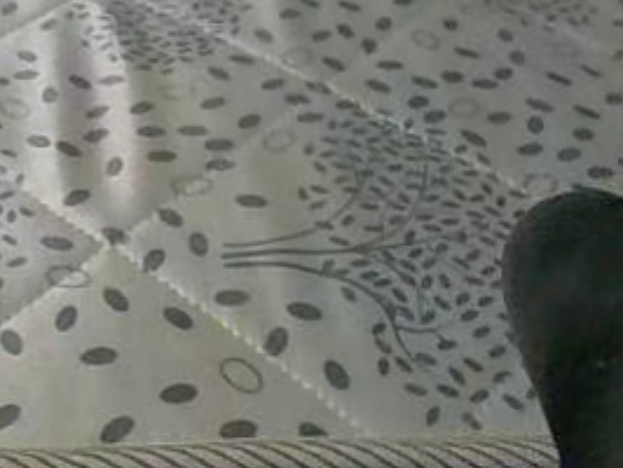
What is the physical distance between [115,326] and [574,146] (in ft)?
0.526

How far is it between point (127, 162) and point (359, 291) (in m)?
0.081

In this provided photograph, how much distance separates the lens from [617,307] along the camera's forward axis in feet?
0.286

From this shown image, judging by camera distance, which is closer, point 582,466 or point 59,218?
point 582,466

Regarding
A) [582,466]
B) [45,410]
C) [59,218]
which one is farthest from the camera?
[59,218]

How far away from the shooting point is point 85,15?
0.337m

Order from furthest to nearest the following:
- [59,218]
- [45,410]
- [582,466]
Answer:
[59,218]
[45,410]
[582,466]

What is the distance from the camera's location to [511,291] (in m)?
0.108

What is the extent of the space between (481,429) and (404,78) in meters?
0.137

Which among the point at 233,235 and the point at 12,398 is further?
the point at 233,235

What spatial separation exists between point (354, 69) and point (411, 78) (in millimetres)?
19

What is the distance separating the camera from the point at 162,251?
0.858ft

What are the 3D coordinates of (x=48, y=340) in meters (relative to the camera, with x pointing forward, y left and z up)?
(0.236, 0.067, -0.027)

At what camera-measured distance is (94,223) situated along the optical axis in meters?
0.266

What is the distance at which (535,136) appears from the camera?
31.7cm

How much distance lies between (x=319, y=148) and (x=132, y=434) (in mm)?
116

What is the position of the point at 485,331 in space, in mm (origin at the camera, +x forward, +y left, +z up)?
(258, -44, -25)

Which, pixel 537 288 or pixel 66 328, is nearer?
pixel 537 288

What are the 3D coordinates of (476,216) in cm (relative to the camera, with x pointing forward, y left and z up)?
(28.7, -4.6, 0.5)

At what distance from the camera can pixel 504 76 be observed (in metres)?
0.340

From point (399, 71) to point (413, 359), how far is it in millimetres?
123

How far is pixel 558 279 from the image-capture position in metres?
0.098

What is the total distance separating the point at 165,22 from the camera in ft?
1.114
